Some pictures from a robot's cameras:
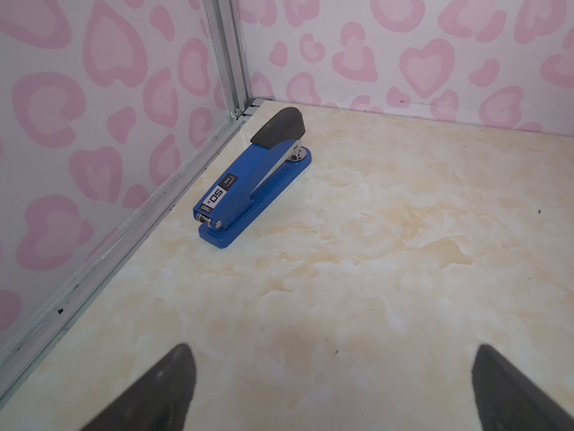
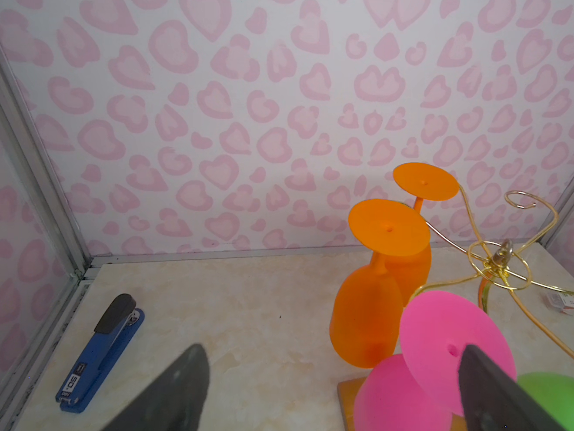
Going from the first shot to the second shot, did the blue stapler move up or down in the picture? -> Down.
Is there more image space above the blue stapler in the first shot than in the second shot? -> No.
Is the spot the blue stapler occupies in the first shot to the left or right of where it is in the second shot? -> Right.
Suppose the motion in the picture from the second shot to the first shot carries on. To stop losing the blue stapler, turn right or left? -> Right.
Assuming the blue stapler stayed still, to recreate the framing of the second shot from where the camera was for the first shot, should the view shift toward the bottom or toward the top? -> Toward the top.
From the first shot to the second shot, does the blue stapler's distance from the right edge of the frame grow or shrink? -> Grow.
